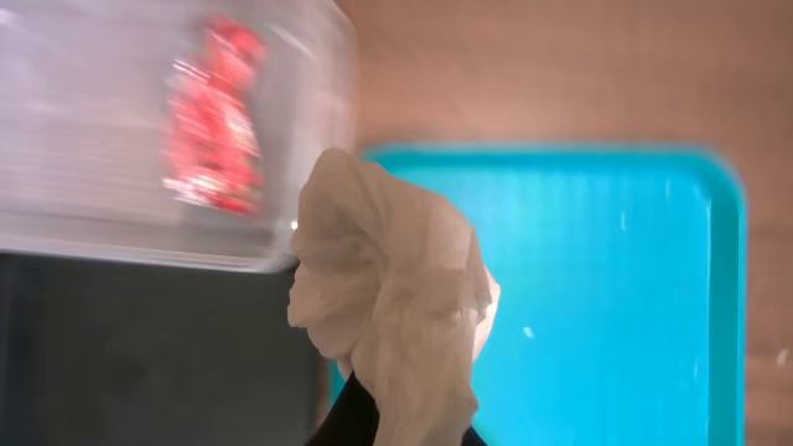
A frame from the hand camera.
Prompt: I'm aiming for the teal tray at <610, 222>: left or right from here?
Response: Right.

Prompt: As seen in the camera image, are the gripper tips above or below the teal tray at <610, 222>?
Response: Below.

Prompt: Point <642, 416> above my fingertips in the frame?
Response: No.

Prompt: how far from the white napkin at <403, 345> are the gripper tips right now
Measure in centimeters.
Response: ~2.7 cm.

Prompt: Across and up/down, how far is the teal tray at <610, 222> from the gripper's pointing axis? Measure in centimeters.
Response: Right 16.6 cm; down 6.4 cm.

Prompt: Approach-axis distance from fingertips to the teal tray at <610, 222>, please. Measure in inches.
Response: ~8.3 in.

